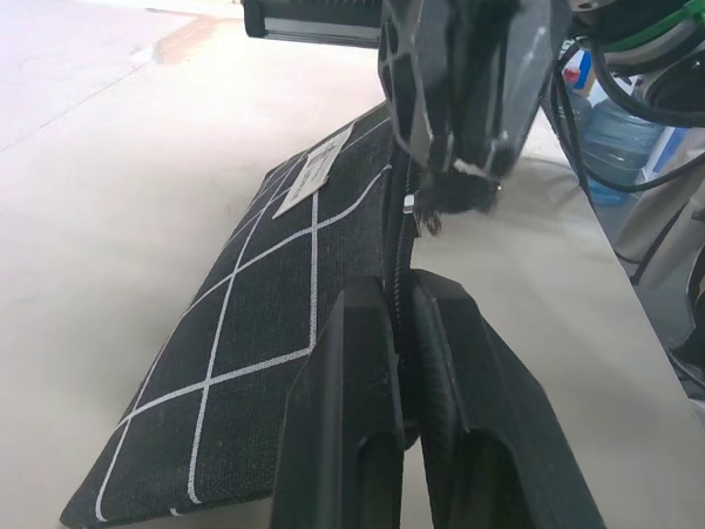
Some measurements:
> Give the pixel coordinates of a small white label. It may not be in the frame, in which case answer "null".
(314,177)
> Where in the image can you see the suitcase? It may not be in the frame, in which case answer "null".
null
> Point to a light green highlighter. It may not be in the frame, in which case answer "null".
null
